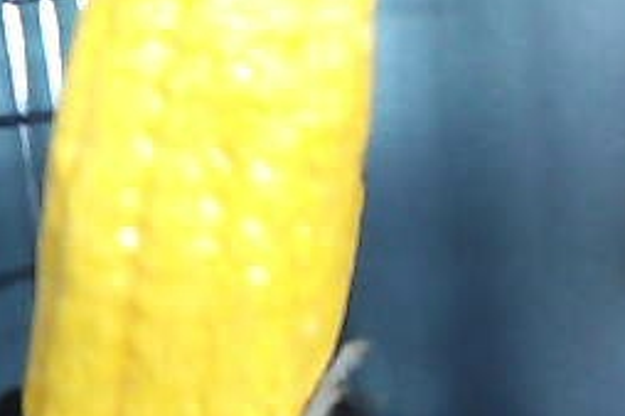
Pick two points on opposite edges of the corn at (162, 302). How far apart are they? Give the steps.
True size: about 3.3 cm
Edges: (38, 289), (343, 323)
Apparent size = sqrt((343 - 38)^2 + (323 - 289)^2) = 307 px
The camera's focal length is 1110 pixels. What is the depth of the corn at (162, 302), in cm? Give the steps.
Distance from the camera = focal length * true size / apparent size = 1110 * 3.3 / 307 = 11.9 cm
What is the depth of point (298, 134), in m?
0.109
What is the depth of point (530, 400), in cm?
30.8
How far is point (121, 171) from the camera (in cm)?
10.9
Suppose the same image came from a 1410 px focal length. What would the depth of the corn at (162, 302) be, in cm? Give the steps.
Distance from the camera = focal length * true size / apparent size = 1410 * 3.3 / 307 = 15.2 cm
